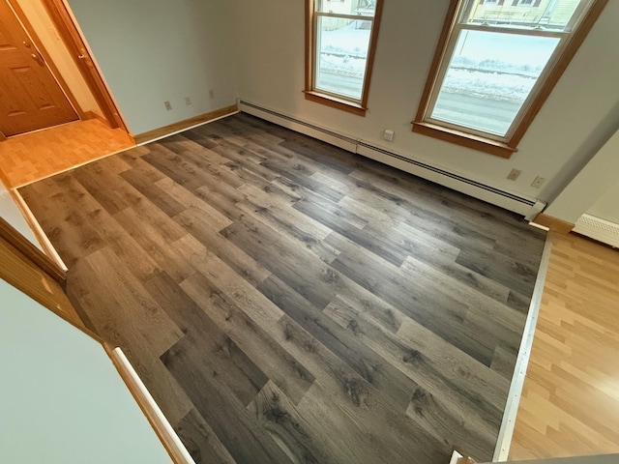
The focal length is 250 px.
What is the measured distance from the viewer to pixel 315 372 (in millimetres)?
1301

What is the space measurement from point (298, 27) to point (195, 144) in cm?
173

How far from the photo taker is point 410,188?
8.27ft

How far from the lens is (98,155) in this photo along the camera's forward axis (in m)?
2.76

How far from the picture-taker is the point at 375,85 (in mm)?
2480

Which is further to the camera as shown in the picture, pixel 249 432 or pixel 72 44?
pixel 72 44

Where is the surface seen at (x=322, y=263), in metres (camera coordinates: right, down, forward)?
(0.10, 0.23, 1.82)

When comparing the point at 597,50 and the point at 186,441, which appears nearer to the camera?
the point at 186,441

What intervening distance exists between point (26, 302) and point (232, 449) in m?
1.00

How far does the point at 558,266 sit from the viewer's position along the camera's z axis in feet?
6.18

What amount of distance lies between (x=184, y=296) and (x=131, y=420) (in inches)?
34.8

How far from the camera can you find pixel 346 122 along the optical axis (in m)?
2.90

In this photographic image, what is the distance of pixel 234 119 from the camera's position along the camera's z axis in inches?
143

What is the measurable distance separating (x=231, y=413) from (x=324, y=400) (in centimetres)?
44

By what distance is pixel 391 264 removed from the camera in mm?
1835

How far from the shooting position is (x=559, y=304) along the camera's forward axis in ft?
5.41

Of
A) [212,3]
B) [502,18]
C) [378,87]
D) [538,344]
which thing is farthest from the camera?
[212,3]

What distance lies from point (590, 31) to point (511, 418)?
228cm

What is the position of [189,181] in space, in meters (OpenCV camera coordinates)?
(-1.20, -0.50, 2.47)

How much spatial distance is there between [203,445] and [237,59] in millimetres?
4131

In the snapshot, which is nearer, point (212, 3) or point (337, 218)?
point (337, 218)

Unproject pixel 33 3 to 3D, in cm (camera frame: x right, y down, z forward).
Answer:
(-291, -241, 262)

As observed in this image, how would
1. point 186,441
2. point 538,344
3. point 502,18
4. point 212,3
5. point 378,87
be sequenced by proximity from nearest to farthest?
1. point 186,441
2. point 538,344
3. point 502,18
4. point 378,87
5. point 212,3
